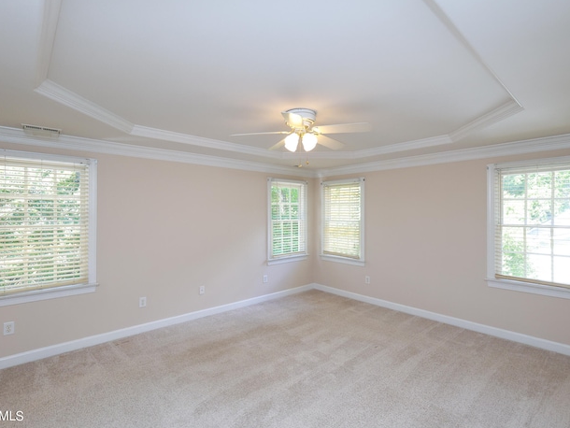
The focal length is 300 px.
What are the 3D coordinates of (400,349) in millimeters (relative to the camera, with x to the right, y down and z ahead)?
(1304, 1536, 3433)

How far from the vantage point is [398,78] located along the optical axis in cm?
212

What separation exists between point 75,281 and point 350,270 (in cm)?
409

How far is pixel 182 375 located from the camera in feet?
9.58

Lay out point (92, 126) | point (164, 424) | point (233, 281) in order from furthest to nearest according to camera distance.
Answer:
1. point (233, 281)
2. point (92, 126)
3. point (164, 424)

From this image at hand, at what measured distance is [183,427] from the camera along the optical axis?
2.23 m

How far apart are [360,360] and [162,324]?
261 centimetres

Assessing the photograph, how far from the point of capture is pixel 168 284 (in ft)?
13.7

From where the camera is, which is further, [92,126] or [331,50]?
[92,126]

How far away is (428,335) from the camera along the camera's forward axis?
3802 millimetres

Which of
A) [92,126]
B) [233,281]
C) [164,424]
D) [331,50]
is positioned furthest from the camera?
[233,281]

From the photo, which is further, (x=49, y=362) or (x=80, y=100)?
(x=49, y=362)

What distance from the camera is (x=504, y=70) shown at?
1.75m

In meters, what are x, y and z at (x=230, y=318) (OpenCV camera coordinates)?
(-0.80, 1.52, 4.45)

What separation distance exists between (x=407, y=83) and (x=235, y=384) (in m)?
2.89

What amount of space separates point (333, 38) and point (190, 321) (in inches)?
156

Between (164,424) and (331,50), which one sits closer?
(331,50)

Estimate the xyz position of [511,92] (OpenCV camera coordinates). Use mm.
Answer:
(1562, -841, 2076)

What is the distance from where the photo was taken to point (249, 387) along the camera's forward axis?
272cm

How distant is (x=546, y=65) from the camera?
5.56 ft

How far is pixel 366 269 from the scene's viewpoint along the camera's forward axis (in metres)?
5.22

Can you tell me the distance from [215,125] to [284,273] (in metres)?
3.20

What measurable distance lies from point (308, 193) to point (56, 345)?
436cm
